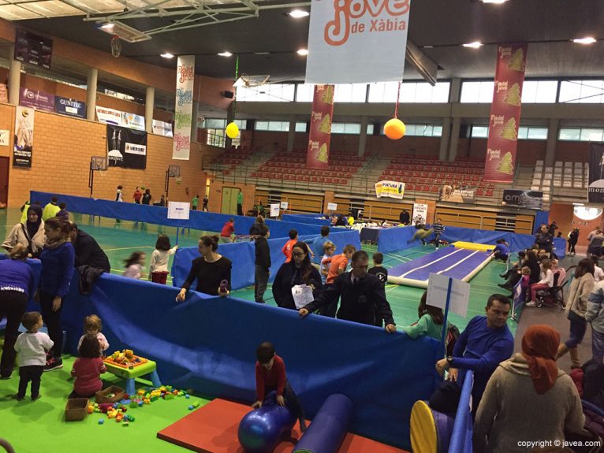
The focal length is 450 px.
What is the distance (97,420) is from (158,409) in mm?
573

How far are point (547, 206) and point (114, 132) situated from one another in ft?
81.9

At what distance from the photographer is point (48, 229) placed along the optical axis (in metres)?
4.89

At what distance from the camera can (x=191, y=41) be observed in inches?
856

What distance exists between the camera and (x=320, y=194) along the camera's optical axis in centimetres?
3123

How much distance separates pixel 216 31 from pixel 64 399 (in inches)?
732

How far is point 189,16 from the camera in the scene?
1636 cm

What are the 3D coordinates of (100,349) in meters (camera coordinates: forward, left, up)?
(4.79, 2.13, -1.30)

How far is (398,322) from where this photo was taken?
827cm

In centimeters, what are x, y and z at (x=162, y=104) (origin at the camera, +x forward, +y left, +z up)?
(3456, 1061, 932)

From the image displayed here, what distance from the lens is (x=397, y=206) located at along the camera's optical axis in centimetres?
2912

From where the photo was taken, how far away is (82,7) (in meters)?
16.5

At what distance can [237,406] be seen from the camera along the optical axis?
15.2 ft

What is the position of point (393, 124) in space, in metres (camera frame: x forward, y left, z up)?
(11.05, -2.22, 2.50)

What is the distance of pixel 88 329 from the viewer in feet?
15.2

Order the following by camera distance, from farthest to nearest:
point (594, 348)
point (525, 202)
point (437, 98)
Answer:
point (437, 98), point (525, 202), point (594, 348)

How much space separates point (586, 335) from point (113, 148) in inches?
963

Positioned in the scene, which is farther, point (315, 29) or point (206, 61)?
point (206, 61)

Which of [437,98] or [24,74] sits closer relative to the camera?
[24,74]

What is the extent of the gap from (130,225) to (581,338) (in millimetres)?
18959

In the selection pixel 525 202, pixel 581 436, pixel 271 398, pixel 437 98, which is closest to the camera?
pixel 581 436

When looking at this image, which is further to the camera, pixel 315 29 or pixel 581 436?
pixel 315 29

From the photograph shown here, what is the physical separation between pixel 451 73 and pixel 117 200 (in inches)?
795
